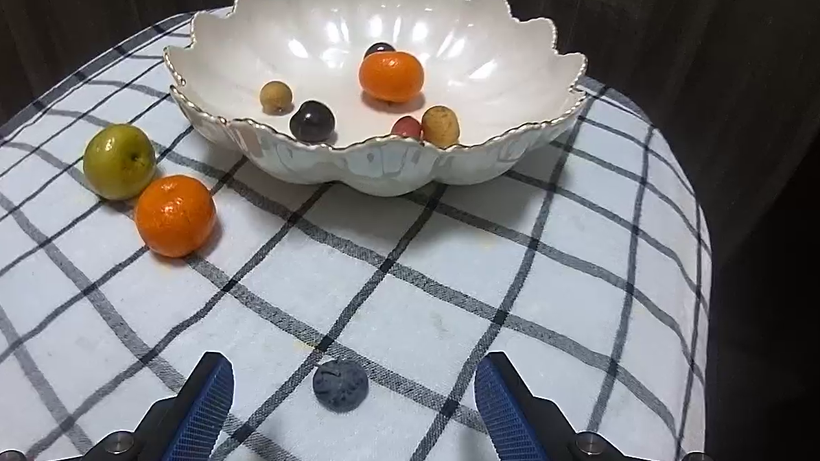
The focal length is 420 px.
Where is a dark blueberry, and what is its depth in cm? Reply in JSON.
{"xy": [341, 386], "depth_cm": 16.0}
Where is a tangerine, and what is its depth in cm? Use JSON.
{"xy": [391, 76], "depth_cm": 27.4}
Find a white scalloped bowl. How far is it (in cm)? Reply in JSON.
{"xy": [493, 169], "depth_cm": 20.3}
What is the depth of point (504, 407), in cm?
9.4
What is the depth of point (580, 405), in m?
0.156
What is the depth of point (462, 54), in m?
0.331
